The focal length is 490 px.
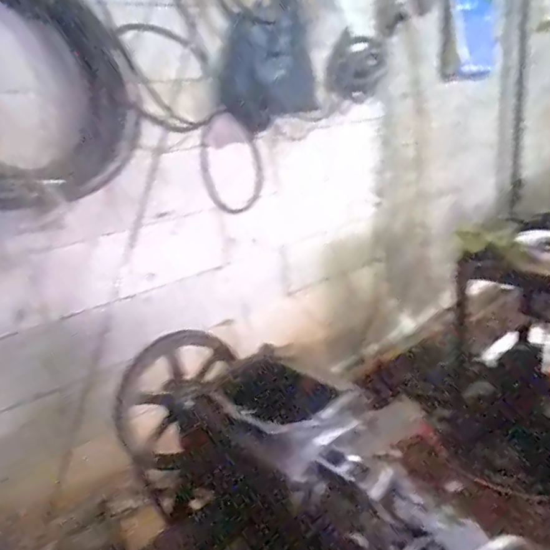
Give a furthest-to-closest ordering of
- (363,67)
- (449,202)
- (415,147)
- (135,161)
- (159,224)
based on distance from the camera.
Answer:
(449,202)
(415,147)
(363,67)
(159,224)
(135,161)

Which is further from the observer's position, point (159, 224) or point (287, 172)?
point (287, 172)

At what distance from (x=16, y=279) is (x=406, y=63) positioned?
4.948ft

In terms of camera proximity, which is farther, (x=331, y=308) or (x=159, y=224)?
(x=331, y=308)

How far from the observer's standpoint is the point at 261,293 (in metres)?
1.819

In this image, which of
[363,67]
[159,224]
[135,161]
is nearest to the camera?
[135,161]

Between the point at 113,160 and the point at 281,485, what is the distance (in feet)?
3.189

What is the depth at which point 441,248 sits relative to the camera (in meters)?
2.217

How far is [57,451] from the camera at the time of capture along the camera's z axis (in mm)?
1443

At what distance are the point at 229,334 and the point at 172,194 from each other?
583 millimetres

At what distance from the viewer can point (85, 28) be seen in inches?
43.99

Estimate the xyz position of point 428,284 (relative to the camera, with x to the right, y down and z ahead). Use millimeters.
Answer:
(721, 45, 2301)

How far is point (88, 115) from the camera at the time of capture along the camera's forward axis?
4.946 ft

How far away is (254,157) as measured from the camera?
161.0 centimetres

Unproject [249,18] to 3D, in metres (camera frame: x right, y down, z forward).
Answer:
(-0.074, -0.737, 1.409)

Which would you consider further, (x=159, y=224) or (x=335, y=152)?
(x=335, y=152)

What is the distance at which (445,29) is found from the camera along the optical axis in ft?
6.840

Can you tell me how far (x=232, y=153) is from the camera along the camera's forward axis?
1.571m

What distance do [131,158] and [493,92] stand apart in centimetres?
194.3

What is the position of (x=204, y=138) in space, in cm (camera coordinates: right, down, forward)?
(-21.4, -41.7, 149.4)

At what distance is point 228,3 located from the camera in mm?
1339

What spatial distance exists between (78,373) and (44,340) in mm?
133

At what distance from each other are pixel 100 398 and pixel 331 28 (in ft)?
4.492
